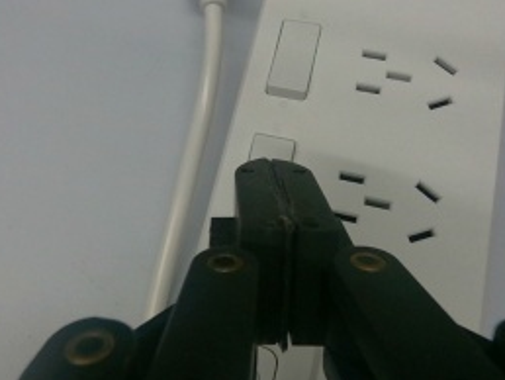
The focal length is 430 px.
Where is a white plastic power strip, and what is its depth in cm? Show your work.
Pixel: (372, 93)
Endpoints: (237, 106), (498, 133)
Apparent size = sqrt((498 - 237)**2 + (133 - 106)**2) = 262 px
Real size ~ 8.3 cm
Distance from the camera = focal length * real size / apparent size = 430 * 8.3 / 262 = 13.6 cm
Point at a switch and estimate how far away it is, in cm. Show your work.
Pixel: (288, 79)
Endpoints: (275, 55), (311, 62)
Apparent size = sqrt((311 - 275)**2 + (62 - 55)**2) = 37 px
Real size ~ 1.3 cm
Distance from the camera = focal length * real size / apparent size = 430 * 1.3 / 37 = 15.1 cm
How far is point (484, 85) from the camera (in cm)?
13.6
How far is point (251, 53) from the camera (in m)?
0.149
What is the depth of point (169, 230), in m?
0.146
